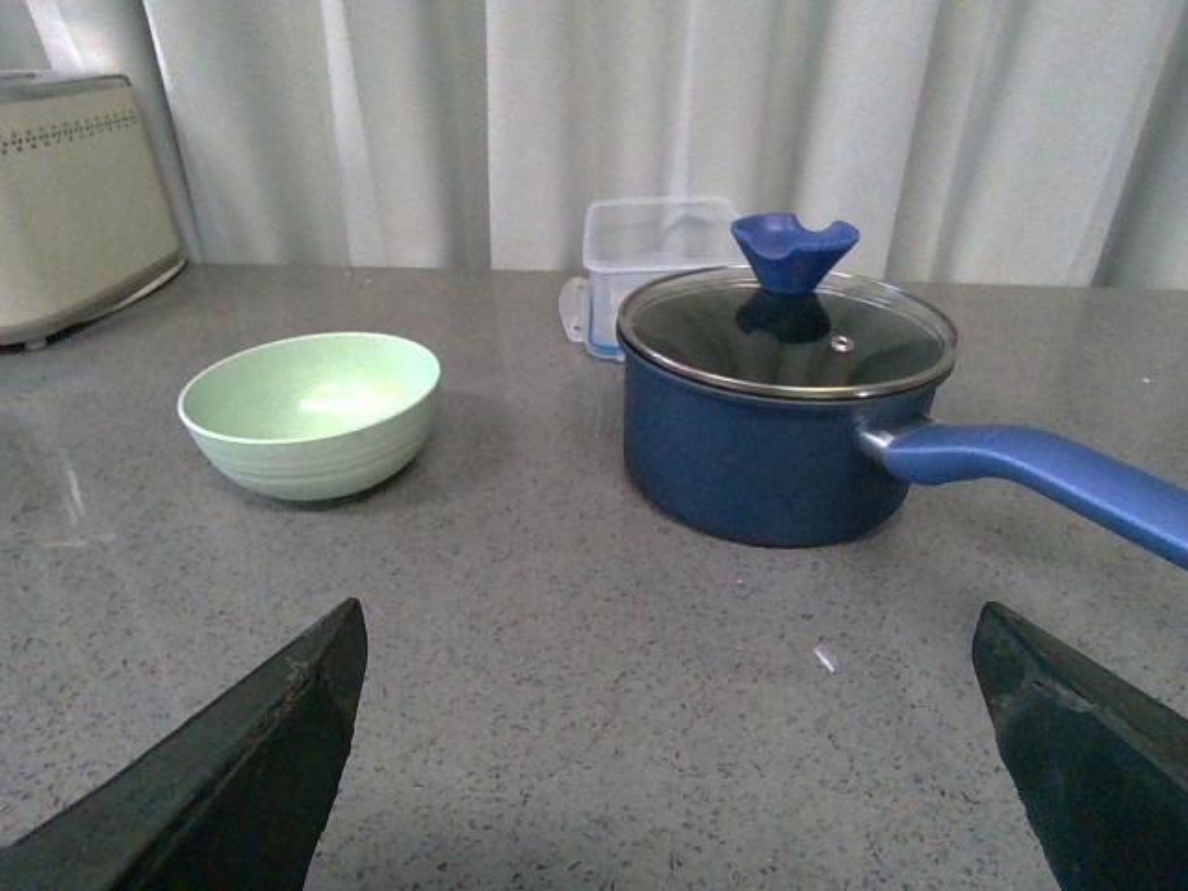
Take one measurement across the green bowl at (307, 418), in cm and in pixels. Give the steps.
Physical size ≈ 11.6 cm
Edge pixels: (193, 437), (435, 397)
Size in the image = √((435 − 193)² + (437 − 397)²) = 245 px
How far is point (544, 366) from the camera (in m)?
0.545
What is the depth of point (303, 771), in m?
0.082
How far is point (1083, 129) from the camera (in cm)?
64.5
